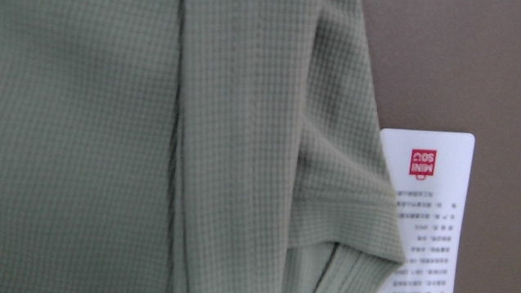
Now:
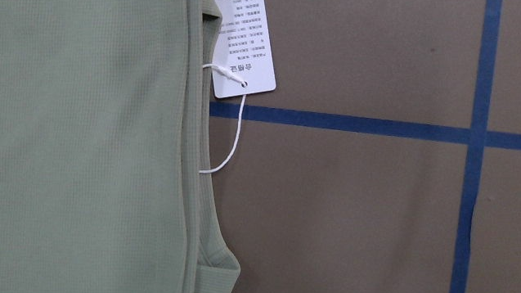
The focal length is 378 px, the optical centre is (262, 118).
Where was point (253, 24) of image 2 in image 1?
[436, 267]
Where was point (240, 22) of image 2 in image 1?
[418, 261]
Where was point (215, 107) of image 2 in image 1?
out of view
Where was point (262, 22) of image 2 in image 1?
[450, 266]
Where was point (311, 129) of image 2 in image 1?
out of view
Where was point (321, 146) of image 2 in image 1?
out of view
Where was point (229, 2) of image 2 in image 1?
[409, 226]
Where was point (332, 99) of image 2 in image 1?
out of view
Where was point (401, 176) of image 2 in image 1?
out of view
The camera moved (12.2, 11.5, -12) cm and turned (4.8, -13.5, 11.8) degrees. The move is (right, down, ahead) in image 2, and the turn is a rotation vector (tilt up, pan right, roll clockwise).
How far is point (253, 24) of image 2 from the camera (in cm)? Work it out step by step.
Match in image 1: (436, 267)
Lens distortion: small
Corrected for the turn = (436, 267) rotated by (-4.8, 13.5, -11.8) degrees = (608, 276)
Parallax in x = 608 − 253 = 355 px
Pixels from centre = 608 − 262 = 346 px
Depth = (focal length × move right − pixels from centre × move ahead) / parallax = (378 × 12.2 − 346 × (-12)) / 355 = (4611.6 − (-4152)) / 355 = 8763.6 / 355 = 24.7 cm
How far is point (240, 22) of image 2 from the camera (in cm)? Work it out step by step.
Match in image 1: (418, 261)
Lens distortion: small
Corrected for the turn = (418, 261) rotated by (-4.8, 13.5, -11.8) degrees = (581, 271)
Parallax in x = 581 − 240 = 341 px
Pixels from centre = 581 − 262 = 319 px
Depth = (focal length × move right − pixels from centre × move ahead) / parallax = (378 × 12.2 − 319 × (-12)) / 341 = (4611.6 − (-3828)) / 341 = 8439.6 / 341 = 24.7 cm
